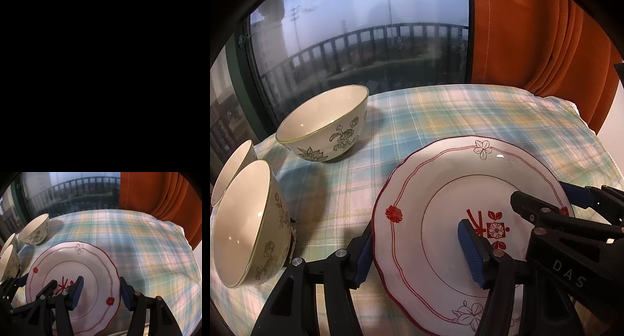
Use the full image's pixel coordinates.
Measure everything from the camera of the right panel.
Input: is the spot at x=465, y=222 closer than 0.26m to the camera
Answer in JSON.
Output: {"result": true}
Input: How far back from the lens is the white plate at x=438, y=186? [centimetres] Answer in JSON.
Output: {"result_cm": 13.7}
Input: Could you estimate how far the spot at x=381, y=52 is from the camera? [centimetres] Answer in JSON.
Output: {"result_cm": 33.9}
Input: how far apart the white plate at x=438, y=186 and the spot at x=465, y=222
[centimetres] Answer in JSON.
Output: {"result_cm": 4.2}
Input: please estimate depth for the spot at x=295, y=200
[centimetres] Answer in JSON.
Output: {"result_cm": 14.9}
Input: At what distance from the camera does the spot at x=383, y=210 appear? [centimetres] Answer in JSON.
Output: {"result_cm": 10.5}
